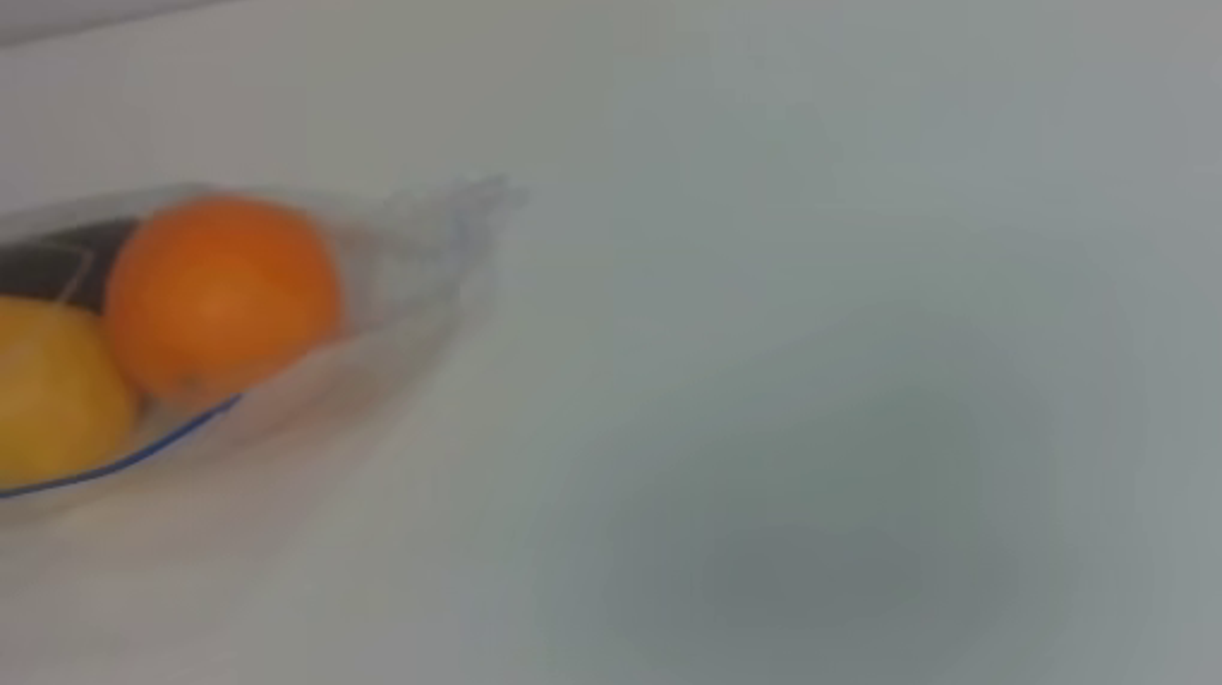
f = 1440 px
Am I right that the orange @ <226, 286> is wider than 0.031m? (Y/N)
Y

